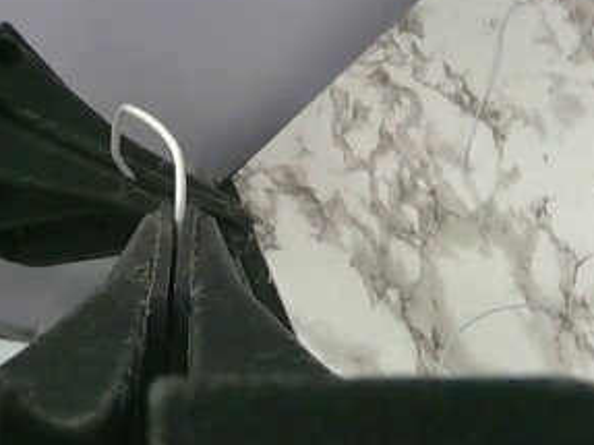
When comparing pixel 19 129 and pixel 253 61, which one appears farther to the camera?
pixel 253 61

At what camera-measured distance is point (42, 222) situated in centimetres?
23.3

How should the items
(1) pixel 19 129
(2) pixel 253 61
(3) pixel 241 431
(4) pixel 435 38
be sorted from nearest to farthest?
1. (3) pixel 241 431
2. (1) pixel 19 129
3. (4) pixel 435 38
4. (2) pixel 253 61

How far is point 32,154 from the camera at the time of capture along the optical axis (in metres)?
0.207

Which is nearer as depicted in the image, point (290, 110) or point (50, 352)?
point (50, 352)

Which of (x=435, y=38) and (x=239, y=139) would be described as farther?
(x=239, y=139)

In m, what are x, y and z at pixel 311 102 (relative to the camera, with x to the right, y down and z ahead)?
(0.013, -0.116, 0.779)

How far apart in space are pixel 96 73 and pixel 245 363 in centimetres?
67.7

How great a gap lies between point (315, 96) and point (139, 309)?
28.83 inches

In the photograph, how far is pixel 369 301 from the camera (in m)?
0.642

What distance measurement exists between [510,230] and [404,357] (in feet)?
0.385

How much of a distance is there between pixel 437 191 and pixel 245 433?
0.618m

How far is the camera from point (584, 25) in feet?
2.003

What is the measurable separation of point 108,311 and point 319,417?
6.7 cm

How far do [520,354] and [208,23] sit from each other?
0.385m

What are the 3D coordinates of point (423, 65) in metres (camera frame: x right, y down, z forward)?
(0.108, -0.136, 0.700)

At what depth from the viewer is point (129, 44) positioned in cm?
70.9

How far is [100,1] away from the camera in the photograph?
671 mm

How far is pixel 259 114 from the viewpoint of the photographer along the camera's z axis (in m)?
0.810

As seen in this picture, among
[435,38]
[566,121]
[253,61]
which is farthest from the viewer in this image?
[253,61]

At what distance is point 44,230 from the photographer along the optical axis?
0.243 meters

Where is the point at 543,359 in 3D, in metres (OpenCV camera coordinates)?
(0.153, 0.084, 0.540)

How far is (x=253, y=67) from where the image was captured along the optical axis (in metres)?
0.770
